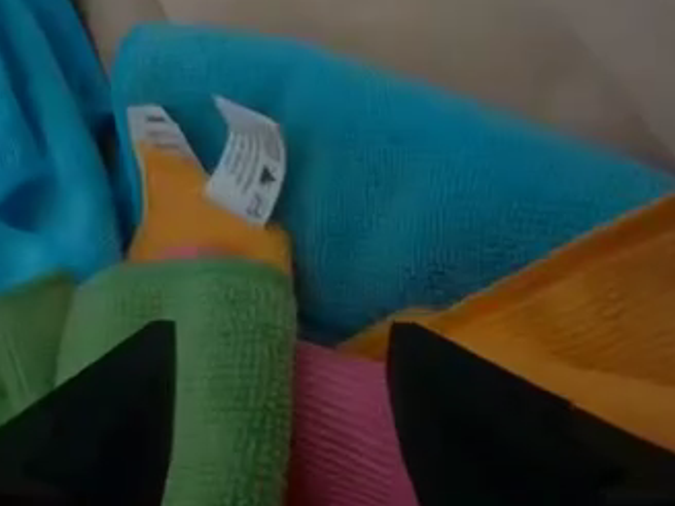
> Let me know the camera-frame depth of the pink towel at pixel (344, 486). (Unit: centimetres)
Approx. 12.2 cm
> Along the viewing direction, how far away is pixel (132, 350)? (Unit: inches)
Approx. 3.5 in
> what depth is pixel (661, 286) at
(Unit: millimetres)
Approx. 112 mm
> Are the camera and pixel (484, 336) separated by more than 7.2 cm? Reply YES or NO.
YES
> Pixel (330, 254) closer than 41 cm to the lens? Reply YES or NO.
YES
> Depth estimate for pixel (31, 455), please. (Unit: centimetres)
Approx. 6.0 cm
